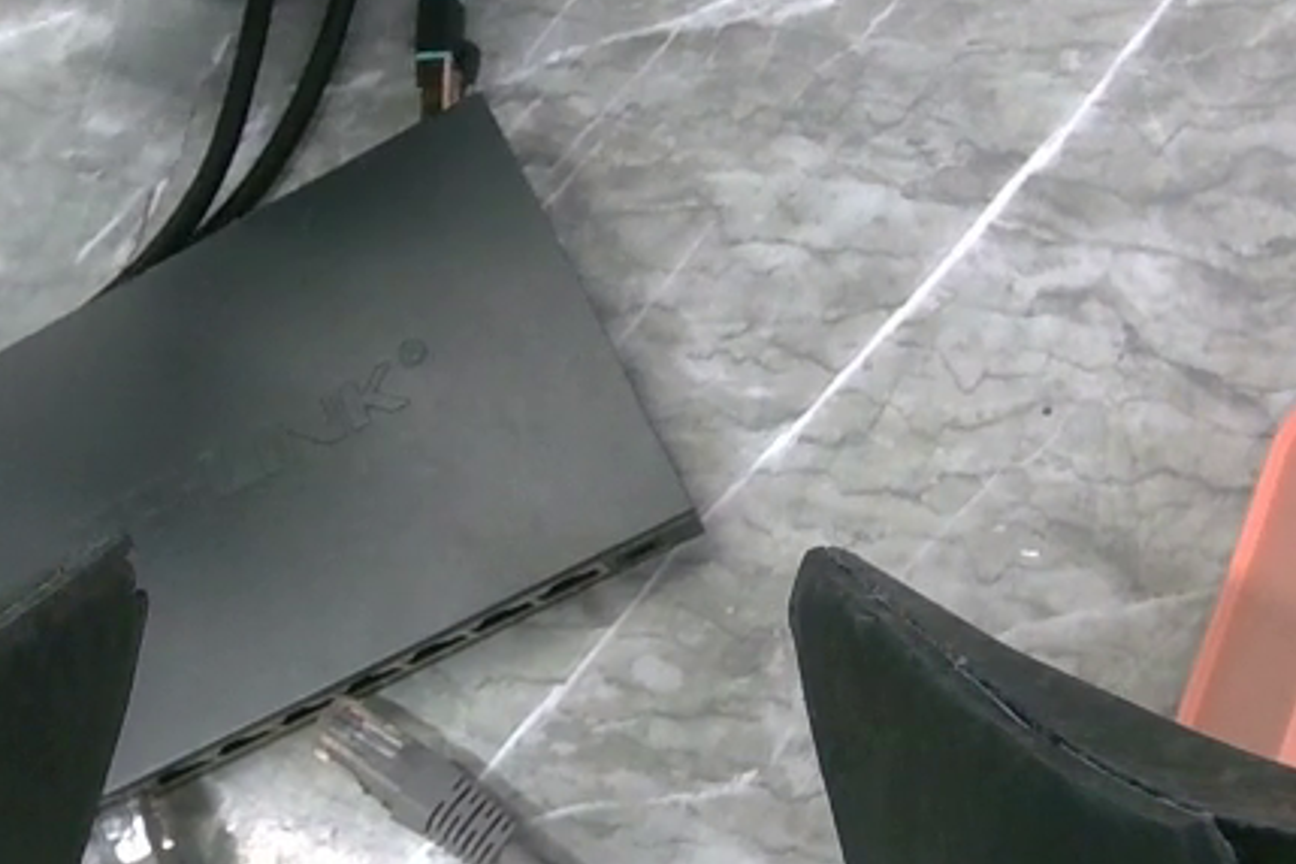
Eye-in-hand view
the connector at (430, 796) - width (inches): 0.6
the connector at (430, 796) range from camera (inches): 9.2
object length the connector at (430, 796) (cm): 4.5
